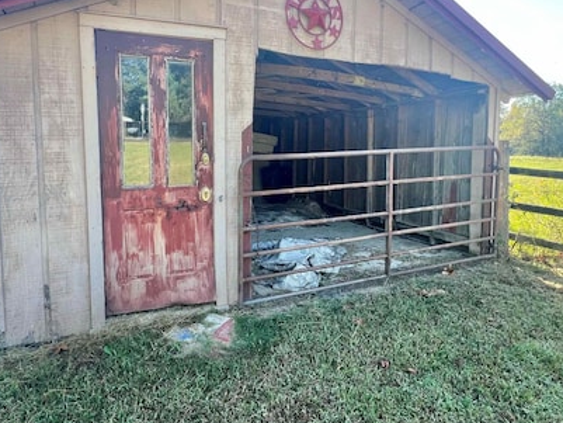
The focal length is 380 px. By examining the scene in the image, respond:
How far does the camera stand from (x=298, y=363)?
281 centimetres

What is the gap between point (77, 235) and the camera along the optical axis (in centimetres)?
293

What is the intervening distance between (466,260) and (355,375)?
117 inches

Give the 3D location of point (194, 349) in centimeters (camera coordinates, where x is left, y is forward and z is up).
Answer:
(66, 292, -101)

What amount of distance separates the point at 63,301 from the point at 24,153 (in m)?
1.19

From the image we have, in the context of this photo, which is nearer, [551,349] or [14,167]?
[14,167]

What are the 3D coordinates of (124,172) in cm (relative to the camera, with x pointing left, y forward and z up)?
(131, 305, 33)

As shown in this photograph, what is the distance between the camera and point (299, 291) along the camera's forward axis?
3.96 metres

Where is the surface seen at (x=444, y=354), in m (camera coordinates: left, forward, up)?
(-1.17, 3.02, -1.03)

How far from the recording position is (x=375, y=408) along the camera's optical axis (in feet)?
7.90

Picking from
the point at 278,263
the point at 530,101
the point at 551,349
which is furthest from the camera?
the point at 530,101

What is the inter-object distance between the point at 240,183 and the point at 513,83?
13.1ft

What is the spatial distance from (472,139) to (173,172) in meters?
4.23

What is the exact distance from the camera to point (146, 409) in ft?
7.50

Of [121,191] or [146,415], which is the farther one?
[121,191]

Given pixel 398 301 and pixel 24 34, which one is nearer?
pixel 24 34

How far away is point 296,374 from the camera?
2.68 m

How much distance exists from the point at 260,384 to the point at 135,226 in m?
1.58

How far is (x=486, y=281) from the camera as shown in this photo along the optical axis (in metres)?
4.52

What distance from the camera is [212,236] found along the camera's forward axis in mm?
3481

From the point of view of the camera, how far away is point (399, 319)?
3538 mm

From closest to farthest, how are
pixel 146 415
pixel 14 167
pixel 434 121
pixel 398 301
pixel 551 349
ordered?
pixel 146 415 → pixel 14 167 → pixel 551 349 → pixel 398 301 → pixel 434 121

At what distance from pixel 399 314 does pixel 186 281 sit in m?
1.94
